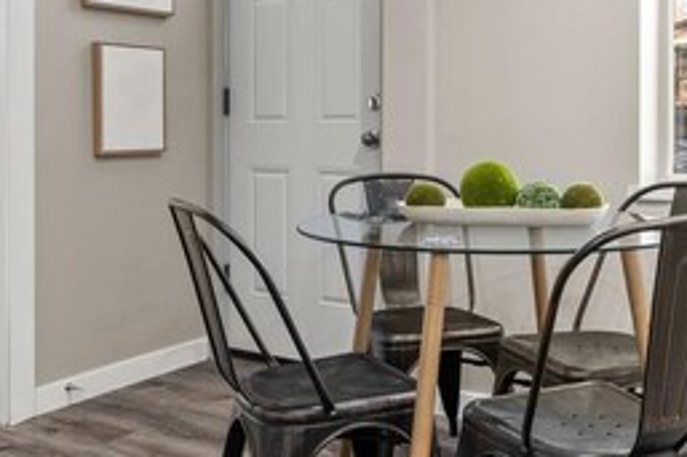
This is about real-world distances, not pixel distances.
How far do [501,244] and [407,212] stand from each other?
16.3 inches

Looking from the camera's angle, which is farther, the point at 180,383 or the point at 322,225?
the point at 180,383

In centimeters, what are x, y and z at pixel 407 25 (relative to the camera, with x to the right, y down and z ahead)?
(25, -78, 330)

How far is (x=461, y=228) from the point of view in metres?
2.04

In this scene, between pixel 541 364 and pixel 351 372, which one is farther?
pixel 351 372

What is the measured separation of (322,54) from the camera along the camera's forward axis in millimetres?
3780

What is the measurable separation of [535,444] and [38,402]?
236 cm

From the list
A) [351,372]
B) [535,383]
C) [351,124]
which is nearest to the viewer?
[535,383]

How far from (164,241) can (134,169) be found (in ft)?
1.16

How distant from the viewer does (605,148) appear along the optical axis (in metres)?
2.91

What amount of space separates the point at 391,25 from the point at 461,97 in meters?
0.41

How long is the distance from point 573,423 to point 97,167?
2474mm

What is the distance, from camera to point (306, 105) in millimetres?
3845

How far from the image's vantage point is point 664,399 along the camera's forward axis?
59.4 inches

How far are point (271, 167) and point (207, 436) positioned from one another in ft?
4.31

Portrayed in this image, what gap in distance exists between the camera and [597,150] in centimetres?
293

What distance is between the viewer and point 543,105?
119 inches

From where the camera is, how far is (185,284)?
4.06 metres

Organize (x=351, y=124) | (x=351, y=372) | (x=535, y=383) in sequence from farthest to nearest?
(x=351, y=124)
(x=351, y=372)
(x=535, y=383)

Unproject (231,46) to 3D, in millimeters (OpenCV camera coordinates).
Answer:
(-511, -850, 4089)

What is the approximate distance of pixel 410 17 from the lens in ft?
10.8

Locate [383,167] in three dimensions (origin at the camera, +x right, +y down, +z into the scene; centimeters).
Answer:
(17, -25, 345)

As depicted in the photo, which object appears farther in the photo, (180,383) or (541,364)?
(180,383)
